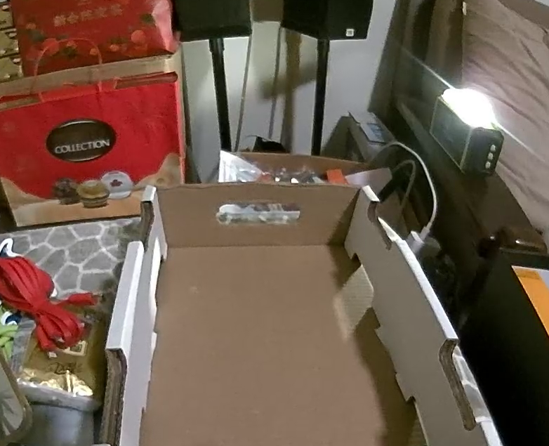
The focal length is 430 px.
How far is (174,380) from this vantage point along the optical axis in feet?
0.808

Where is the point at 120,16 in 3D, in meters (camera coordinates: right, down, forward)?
(-0.236, -0.357, 0.632)

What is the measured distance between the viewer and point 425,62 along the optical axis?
3.154 ft

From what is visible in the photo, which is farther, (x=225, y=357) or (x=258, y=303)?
(x=258, y=303)

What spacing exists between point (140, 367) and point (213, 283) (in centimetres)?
11.0

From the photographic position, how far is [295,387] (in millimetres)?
250

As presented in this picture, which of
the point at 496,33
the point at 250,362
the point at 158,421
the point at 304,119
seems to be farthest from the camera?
the point at 304,119

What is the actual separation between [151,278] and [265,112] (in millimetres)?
934

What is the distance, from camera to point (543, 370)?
237 mm

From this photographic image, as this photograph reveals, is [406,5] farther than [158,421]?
Yes

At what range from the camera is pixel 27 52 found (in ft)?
2.079

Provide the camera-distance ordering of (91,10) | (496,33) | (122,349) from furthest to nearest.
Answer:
(496,33)
(91,10)
(122,349)

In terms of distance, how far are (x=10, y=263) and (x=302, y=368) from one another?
198 millimetres

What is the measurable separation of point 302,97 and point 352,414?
1008 mm

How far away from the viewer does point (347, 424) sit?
0.755 feet

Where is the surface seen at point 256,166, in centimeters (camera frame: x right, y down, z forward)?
(-3.2, -10.6, 81.1)

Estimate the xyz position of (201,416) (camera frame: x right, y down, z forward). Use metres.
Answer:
(-0.041, 0.110, 0.226)

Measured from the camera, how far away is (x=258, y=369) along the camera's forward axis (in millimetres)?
259

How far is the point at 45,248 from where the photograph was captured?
1.175ft

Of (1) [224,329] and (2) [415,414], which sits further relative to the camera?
(1) [224,329]

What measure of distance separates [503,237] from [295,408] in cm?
37.3

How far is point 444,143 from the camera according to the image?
66.5cm

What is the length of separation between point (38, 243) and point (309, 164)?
57.1 centimetres
